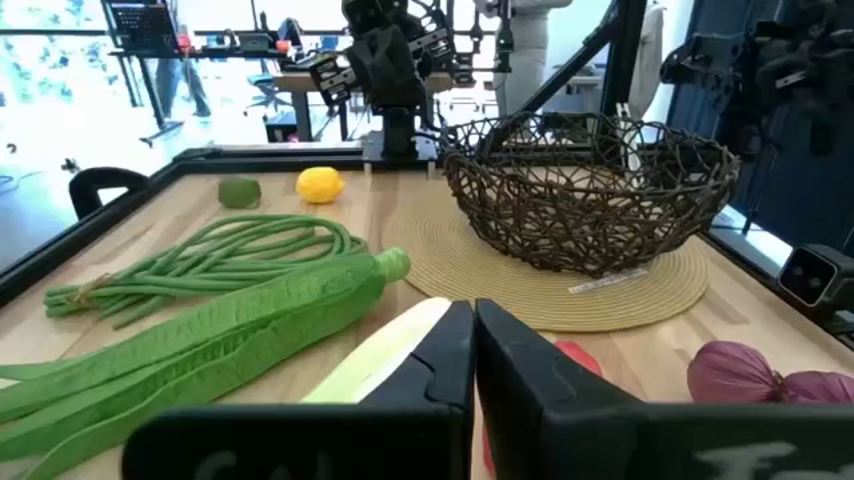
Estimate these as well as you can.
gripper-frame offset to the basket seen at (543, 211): right 0.092 meters, down 0.051 meters, forward 0.289 meters
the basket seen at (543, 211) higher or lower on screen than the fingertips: higher
